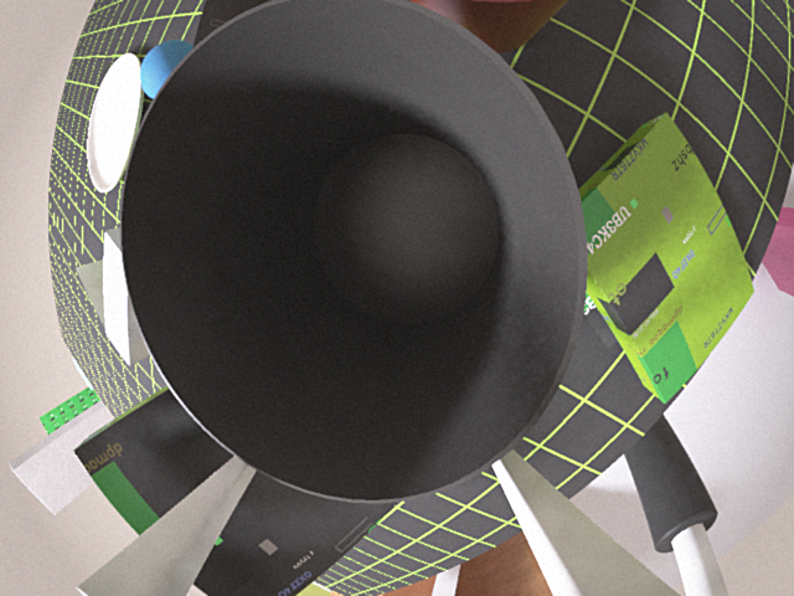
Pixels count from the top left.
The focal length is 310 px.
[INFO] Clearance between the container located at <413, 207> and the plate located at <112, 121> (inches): 10
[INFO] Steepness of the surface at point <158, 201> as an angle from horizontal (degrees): 89
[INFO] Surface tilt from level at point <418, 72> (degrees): 87
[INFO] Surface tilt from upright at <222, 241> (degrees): 3
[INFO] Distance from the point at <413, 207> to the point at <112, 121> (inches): 16
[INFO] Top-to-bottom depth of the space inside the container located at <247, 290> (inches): 5
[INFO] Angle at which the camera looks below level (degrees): 66
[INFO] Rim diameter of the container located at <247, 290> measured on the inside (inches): 5
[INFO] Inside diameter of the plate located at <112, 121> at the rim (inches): 7
